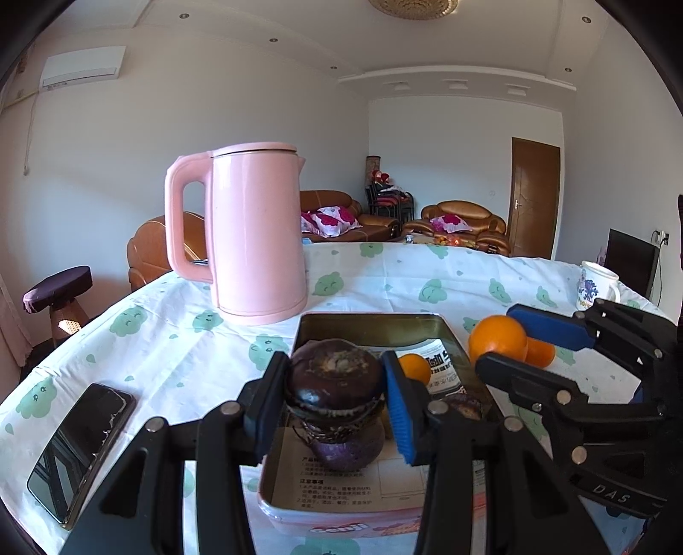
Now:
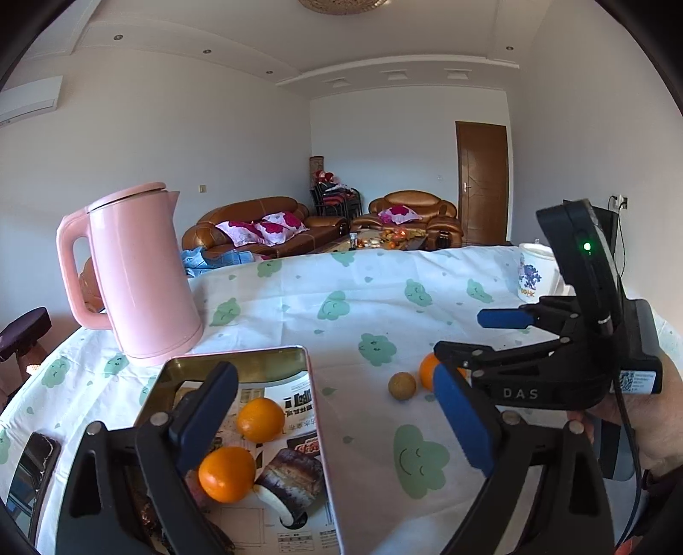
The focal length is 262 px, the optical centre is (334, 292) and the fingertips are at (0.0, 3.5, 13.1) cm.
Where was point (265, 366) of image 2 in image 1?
[388, 333]
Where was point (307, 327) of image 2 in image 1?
[412, 306]
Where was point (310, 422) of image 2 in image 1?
[446, 380]
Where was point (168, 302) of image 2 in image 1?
[286, 263]
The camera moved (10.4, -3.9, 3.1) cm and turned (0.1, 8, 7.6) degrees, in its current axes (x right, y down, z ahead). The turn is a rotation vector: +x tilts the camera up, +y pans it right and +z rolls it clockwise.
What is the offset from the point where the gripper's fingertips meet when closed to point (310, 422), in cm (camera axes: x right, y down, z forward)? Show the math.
Match in image 1: (446, 380)
Lens distortion: too large to triangulate
Estimated depth ≈ 20.0 cm
Right of the camera ≈ -2.0 cm
Down from the camera ≈ 11.0 cm
From the fingertips = (right, down, depth) - fingertips = (-2.0, 11.0, 20.0) - (0.0, 3.5, 13.1) = (-2.0, 7.5, 6.9) cm
Is that point where the fingertips would close? no
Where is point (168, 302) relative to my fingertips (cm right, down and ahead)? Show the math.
Match in image 1: (286, 263)
Lens distortion: too large to triangulate
Estimated depth ≈ 29.0 cm
Right of the camera ≈ -21.5 cm
Down from the camera ≈ 1.3 cm
From the fingertips = (right, down, depth) - fingertips = (-21.5, 1.3, 29.0) - (0.0, 3.5, 13.1) = (-21.5, -2.2, 15.9) cm
Is that point where the fingertips would close? no
